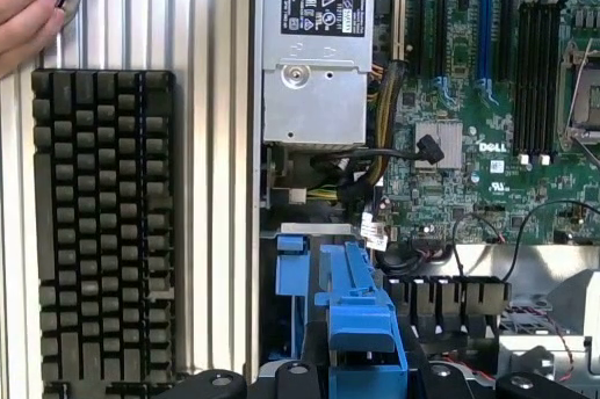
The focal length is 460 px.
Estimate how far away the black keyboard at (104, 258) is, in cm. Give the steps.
Actual size ≈ 11.9 cm
Endpoints: (39, 259), (173, 257)
Size in pixels = √((173 - 39)² + (259 - 257)²) = 134 px
Depth = focal length × actual size / size in pixels = 460 × 11.9 / 134 = 40.9 cm
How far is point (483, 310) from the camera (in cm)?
36.8
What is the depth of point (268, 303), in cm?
33.2
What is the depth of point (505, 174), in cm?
43.9
